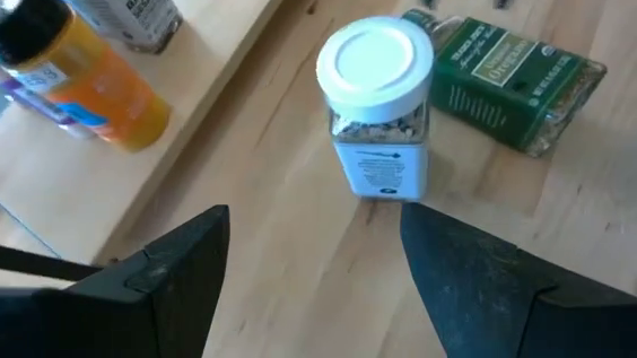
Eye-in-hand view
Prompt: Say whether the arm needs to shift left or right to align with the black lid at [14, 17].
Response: left

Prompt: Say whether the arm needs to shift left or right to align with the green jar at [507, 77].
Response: right

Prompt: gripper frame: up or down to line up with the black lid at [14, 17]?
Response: up

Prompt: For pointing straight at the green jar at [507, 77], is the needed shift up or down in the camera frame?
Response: up

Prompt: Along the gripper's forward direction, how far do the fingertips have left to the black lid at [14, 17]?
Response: 74 mm

